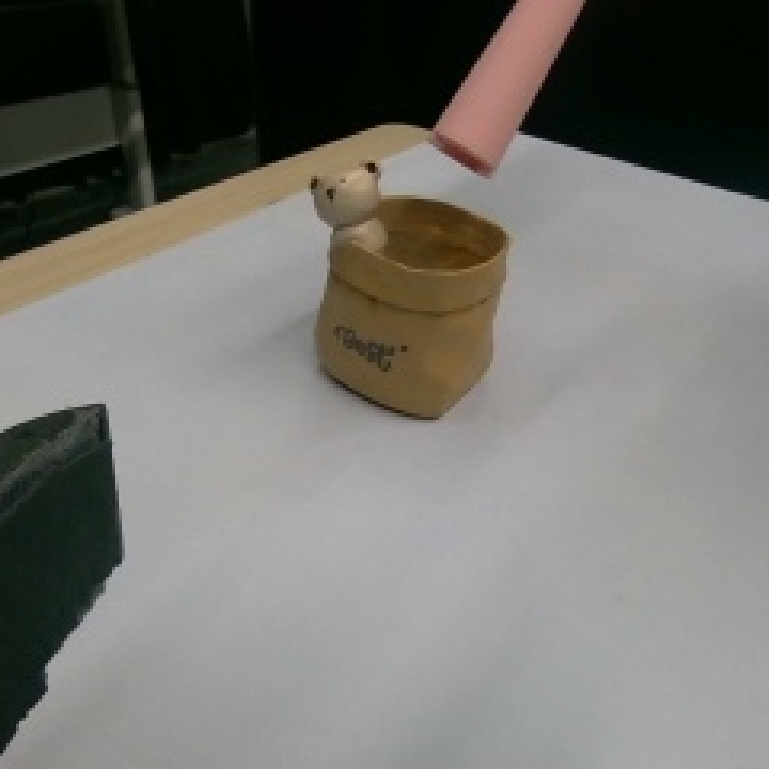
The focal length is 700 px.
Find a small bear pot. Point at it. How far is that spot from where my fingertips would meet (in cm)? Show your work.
Where the fingertips would meet: pixel (453, 430), depth: about 11.4 cm
Small bear pot: pixel (414, 322), depth: about 29.0 cm
Ahead = object depth - fingertip depth = 29.0 - 11.4 = 17.6 cm
Right of the fingertips: about -0.1 cm
Down from the fingertips: about -3.3 cm
Total distance = sqrt(ahead^2 + right^2 + down^2) = sqrt(17.6^2 + (-0.1)^2 + (-3.3)^2) = 17.9 cm
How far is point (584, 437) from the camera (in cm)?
32.2
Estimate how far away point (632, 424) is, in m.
0.332
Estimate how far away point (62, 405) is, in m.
0.319
